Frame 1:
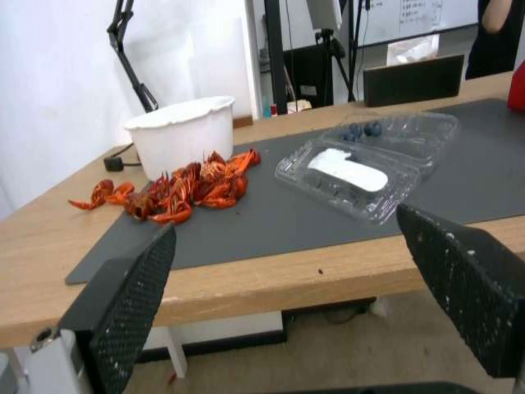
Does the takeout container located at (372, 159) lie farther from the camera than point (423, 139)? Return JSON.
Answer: {"answer": false}
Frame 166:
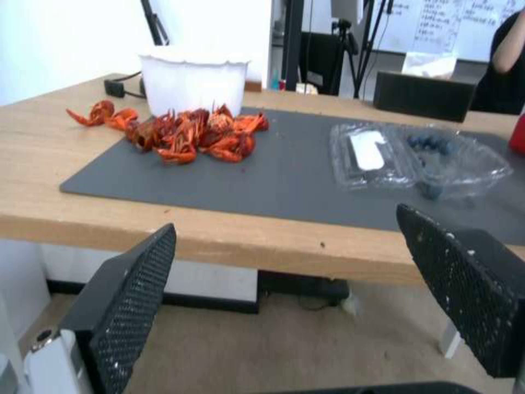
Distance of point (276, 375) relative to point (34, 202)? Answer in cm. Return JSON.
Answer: {"answer_cm": 96}
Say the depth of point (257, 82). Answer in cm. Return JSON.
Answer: {"answer_cm": 84}
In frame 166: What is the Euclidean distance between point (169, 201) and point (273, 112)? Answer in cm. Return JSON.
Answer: {"answer_cm": 39}
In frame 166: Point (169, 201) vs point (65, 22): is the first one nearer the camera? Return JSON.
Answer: {"answer": true}
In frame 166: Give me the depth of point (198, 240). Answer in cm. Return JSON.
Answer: {"answer_cm": 26}
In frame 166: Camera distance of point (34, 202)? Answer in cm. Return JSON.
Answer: {"answer_cm": 28}
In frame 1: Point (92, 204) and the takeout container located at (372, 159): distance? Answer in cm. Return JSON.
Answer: {"answer_cm": 49}
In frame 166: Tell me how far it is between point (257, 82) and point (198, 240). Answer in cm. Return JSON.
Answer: {"answer_cm": 66}
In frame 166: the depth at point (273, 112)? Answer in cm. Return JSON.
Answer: {"answer_cm": 64}
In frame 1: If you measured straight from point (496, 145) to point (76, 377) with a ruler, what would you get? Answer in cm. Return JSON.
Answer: {"answer_cm": 56}
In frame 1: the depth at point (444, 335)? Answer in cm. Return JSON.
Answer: {"answer_cm": 112}
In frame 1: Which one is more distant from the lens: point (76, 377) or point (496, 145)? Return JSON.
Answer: {"answer": "point (496, 145)"}
